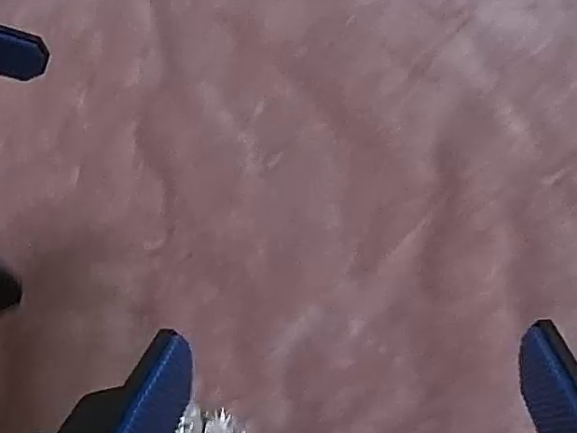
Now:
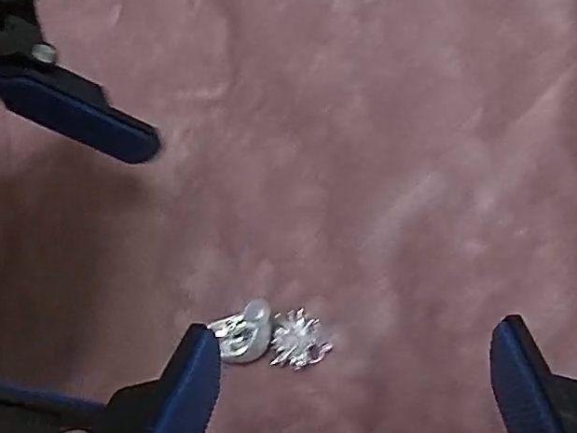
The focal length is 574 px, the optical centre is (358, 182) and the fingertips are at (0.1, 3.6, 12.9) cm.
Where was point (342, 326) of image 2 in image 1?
[252, 419]
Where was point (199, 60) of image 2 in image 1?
[143, 217]
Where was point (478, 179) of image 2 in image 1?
[350, 310]
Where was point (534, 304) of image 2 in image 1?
[390, 403]
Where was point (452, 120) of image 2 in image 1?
[332, 264]
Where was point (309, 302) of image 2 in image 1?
[229, 403]
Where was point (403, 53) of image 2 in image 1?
[297, 210]
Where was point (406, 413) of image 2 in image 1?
out of view
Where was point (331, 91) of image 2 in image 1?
[241, 244]
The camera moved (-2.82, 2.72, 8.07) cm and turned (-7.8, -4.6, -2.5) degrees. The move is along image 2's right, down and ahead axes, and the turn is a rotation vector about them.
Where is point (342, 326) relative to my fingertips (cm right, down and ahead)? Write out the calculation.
Same point in image 1: (252, 419)
Lens distortion: too large to triangulate
Depth by eye ≈ 18.7 cm
Right of the camera = (x - centre x) * depth / focal length = (342 - 358) * 18.7 / 574 = -0.5 cm
Down from the camera = (y - centre y) * depth / focal length = (326 - 182) * 18.7 / 574 = 4.7 cm
From the fingertips = (right, down, depth) - fingertips = (-0.5, 4.7, 18.7) - (0.1, 3.6, 12.9) = (-0.6, 1.1, 5.8) cm
Between the fingers? no
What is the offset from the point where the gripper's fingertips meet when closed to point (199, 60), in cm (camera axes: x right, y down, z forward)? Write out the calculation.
Same point in image 1: (143, 217)
Lens distortion: too large to triangulate
Depth by eye ≈ 25.0 cm
Right of the camera ≈ -7.3 cm
Down from the camera ≈ -5.6 cm
From the fingertips = (right, down, depth) - fingertips = (-7.3, -5.6, 25.0) - (0.1, 3.6, 12.9) = (-7.4, -9.2, 12.1) cm
Between the fingers? no
